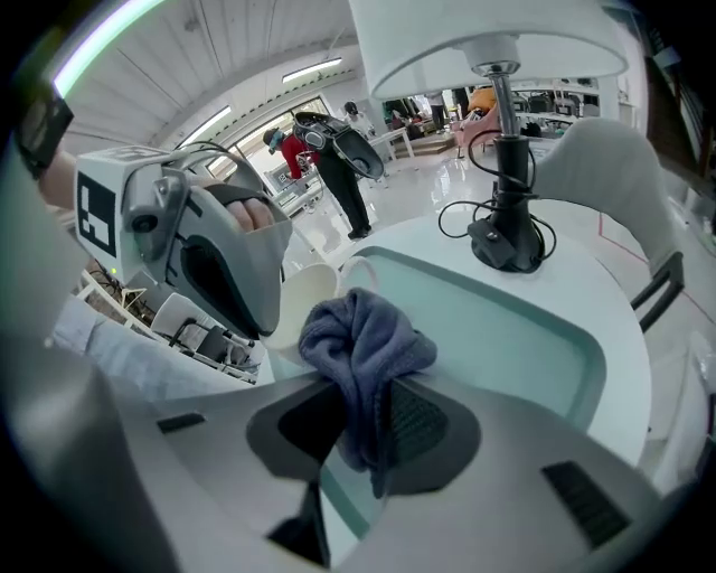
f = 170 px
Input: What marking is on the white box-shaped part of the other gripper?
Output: It has a black-and-white square marker on it.
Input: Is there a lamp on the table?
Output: Yes, a lamp with a white shade stands on the table.
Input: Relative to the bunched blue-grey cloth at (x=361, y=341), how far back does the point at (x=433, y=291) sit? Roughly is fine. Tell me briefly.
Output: Looks like 99mm.
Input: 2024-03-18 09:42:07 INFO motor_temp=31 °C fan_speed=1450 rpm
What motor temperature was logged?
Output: The logged motor temperature was 31 °C.
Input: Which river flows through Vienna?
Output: The Danube flows through Vienna.
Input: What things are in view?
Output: In view are a cloth, a mug, a tray, a lamp, a round table, chairs, grippers and some people.
